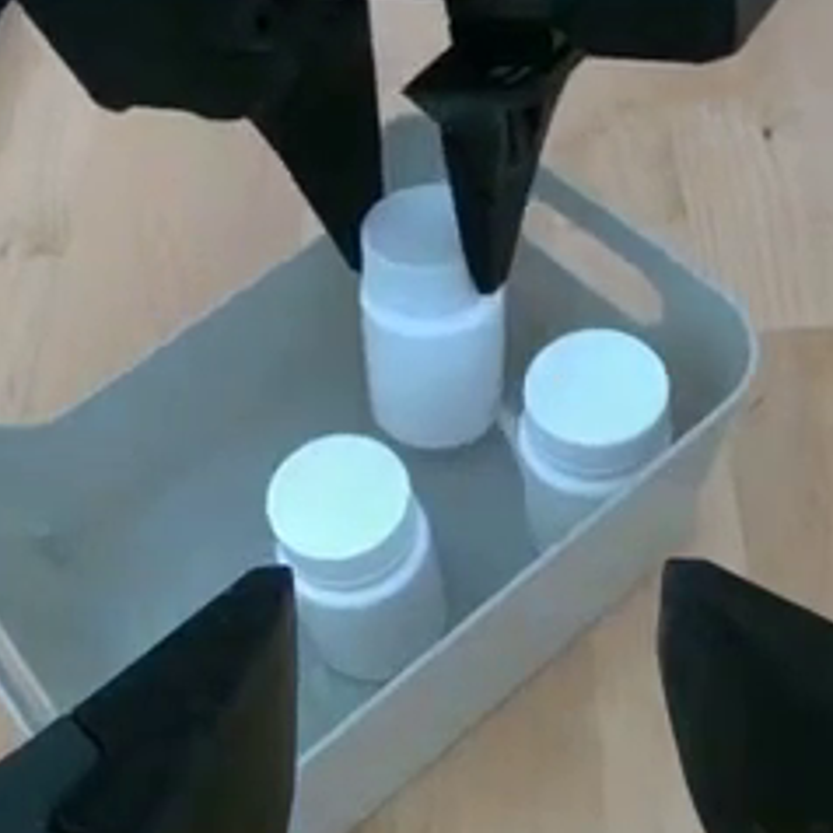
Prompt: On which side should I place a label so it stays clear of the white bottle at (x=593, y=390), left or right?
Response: Left

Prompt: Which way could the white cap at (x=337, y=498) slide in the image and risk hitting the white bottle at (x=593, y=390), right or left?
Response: Right

